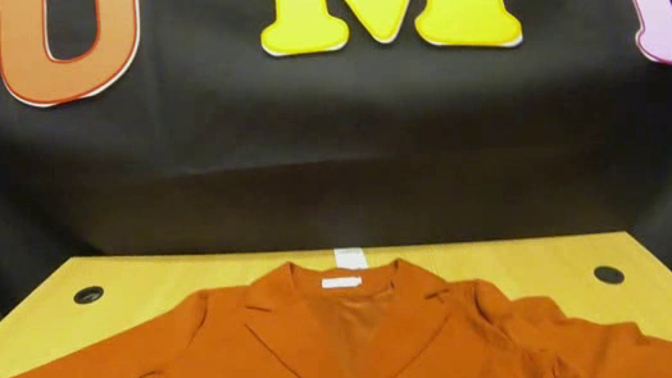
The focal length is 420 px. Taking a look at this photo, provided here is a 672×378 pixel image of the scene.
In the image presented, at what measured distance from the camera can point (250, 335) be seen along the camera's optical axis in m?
0.451

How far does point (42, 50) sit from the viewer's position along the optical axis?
482mm

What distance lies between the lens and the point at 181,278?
0.588 metres

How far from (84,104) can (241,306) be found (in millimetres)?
410

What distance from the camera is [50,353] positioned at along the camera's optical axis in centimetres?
40.3

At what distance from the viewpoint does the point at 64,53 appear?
0.487 meters

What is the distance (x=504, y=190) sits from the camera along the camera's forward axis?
22.38 inches

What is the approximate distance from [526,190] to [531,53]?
224 millimetres

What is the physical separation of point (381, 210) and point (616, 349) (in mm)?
392

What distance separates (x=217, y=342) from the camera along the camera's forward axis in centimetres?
43.7

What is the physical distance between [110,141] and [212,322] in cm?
33.4

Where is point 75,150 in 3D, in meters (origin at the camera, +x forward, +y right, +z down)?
(0.536, -0.394, -0.081)

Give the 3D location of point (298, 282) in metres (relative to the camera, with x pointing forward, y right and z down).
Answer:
(0.548, -0.051, 0.146)

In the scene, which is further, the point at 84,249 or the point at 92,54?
the point at 84,249

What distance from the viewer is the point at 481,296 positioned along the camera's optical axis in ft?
1.561

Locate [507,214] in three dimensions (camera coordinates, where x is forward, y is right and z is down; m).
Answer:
(0.594, 0.265, 0.037)

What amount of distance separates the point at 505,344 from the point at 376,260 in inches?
10.00

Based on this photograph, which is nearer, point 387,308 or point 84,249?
point 387,308

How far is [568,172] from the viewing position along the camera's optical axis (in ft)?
1.800

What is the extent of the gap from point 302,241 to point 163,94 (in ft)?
1.073
